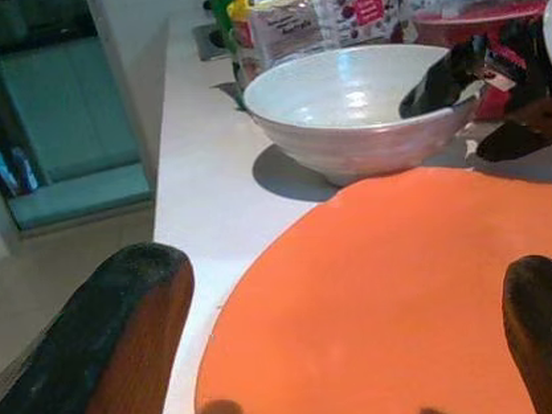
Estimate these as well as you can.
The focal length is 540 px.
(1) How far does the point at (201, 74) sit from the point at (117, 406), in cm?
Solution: Around 76.7 cm
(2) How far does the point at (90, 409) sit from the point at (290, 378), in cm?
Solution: Around 15.4 cm
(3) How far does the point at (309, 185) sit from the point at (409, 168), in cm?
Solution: Around 8.3 cm
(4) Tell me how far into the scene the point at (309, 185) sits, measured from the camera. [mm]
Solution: Around 387 mm
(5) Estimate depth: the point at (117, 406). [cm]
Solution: Around 6.9 cm
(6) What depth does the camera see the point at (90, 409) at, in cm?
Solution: Around 6.1 cm
